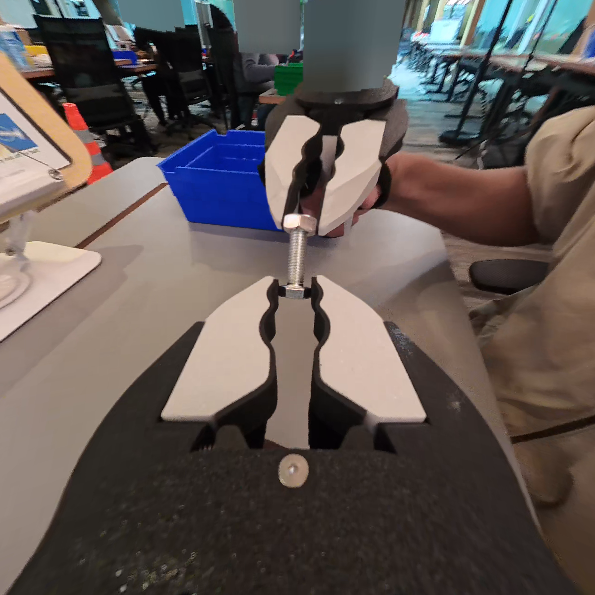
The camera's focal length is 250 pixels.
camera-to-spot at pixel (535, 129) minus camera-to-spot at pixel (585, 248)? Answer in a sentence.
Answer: The depth of the spot at pixel (535, 129) minus the depth of the spot at pixel (585, 248) comes out to 2.01 m.
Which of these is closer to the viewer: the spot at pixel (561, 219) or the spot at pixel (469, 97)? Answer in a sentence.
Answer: Out of the spot at pixel (561, 219) and the spot at pixel (469, 97), closest to the camera is the spot at pixel (561, 219).
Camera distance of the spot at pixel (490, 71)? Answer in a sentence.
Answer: The z-distance from the camera to the spot at pixel (490, 71) is 2.90 m.
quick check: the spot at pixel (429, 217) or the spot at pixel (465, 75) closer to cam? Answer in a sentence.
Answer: Depth-wise, of the spot at pixel (429, 217) and the spot at pixel (465, 75), the nearer is the spot at pixel (429, 217).
